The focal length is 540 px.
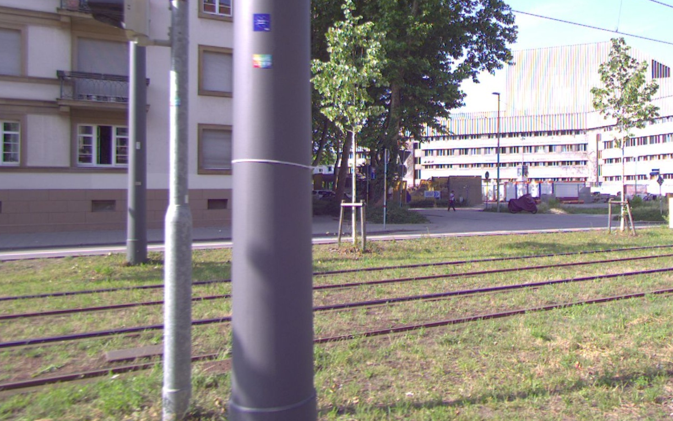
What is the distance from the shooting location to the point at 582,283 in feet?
27.3

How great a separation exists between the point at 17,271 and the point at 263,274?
15.5 feet

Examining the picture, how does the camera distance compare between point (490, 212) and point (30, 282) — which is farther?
point (490, 212)

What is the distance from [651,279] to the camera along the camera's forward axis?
861 cm

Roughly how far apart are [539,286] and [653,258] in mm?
4590

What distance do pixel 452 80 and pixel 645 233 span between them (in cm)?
1164

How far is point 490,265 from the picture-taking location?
10.8 metres

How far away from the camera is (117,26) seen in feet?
11.0

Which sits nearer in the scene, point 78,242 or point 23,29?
point 78,242

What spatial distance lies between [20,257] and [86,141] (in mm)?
14727

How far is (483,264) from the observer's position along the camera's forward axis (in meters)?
10.8

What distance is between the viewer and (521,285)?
838 cm

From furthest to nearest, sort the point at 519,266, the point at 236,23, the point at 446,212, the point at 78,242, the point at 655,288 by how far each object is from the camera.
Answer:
1. the point at 446,212
2. the point at 78,242
3. the point at 519,266
4. the point at 655,288
5. the point at 236,23

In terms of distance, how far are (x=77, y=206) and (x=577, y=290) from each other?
761 inches

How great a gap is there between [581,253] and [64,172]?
18610 millimetres

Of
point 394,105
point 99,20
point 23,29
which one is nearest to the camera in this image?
point 99,20

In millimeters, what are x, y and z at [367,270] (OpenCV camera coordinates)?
(628, 1110, 10487)

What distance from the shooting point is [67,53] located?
2153cm

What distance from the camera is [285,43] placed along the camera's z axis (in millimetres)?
2300

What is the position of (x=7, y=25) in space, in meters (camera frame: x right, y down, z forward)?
(-11.73, -6.47, 20.86)

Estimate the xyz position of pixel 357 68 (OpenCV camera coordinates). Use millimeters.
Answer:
(538, -3235, 12713)

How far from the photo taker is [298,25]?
2.33 metres

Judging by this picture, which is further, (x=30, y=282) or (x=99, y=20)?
(x=30, y=282)
